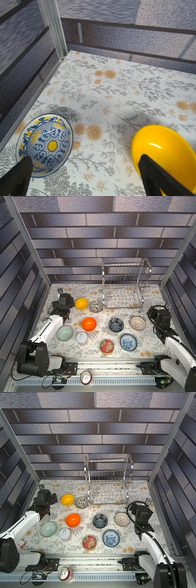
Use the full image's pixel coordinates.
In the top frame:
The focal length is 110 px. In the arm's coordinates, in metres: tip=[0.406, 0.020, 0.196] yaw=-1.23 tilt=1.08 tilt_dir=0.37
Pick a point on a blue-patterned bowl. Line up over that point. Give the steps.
Blue-patterned bowl: at (44, 146)
Going straight down, the gripper lands at: (89, 171)
Offset right in the picture ~ -0.109 m
Offset up in the picture ~ 0.050 m
Picture right, in the arm's axes = (cos(yaw), sin(yaw)) = (cos(-1.23), sin(-1.23)) = (0.334, -0.942)
Picture up, in the arm's axes = (-sin(yaw), cos(yaw)) = (0.942, 0.334)
Move = offset right * picture right + offset up * picture up = -0.109 * (0.334, -0.942) + 0.050 * (0.942, 0.334) = (0.011, 0.119) m
New position = tip + move = (0.406, 0.020) + (0.011, 0.119) = (0.417, 0.139) m
Length of the move = sqrt(0.011**2 + 0.119**2) = 0.120 m
Lined up before the move (within 0.02 m)? 0.120 >= 0.02, so no
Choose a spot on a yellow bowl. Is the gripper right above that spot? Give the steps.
Yellow bowl: at (167, 157)
Going straight down, the gripper lands at: (89, 171)
Offset right in the picture ~ 0.167 m
Offset up in the picture ~ 0.021 m
Picture right, in the arm's axes = (cos(yaw), sin(yaw)) = (cos(-1.23), sin(-1.23)) = (0.334, -0.942)
Picture up, in the arm's axes = (-sin(yaw), cos(yaw)) = (0.942, 0.334)
Move = offset right * picture right + offset up * picture up = 0.167 * (0.334, -0.942) + 0.021 * (0.942, 0.334) = (0.076, -0.150) m
New position = tip + move = (0.406, 0.020) + (0.076, -0.150) = (0.482, -0.130) m
Length of the move = sqrt(0.076**2 + (-0.150)**2) = 0.168 m
Lined up (within 0.02 m)? 0.168 >= 0.02, so no
